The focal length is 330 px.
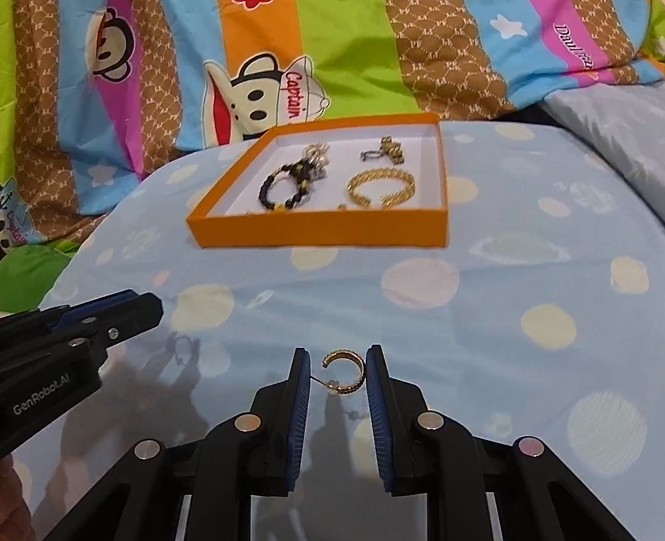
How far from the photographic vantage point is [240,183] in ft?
1.097

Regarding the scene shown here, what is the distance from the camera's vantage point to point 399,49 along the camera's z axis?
0.426 metres

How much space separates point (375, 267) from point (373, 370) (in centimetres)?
11.9

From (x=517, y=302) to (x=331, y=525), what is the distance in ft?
0.508

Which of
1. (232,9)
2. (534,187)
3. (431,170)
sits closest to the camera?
(534,187)

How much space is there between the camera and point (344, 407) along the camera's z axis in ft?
0.504

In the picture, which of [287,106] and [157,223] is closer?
[157,223]

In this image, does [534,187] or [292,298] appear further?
[534,187]

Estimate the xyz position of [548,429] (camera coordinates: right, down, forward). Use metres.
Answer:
(0.100, 0.073, 0.118)

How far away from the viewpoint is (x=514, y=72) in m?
0.365

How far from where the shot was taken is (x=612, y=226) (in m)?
0.198

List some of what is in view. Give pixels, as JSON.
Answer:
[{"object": "small gold hoop earring", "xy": [345, 370]}]

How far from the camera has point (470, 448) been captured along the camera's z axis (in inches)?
2.54

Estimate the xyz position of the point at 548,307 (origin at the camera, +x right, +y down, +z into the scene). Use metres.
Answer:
(0.127, 0.021, 0.166)

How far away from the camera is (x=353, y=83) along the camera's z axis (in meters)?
0.465

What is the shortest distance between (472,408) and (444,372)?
25 millimetres

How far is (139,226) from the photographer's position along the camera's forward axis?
348 millimetres

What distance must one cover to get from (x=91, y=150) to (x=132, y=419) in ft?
1.909
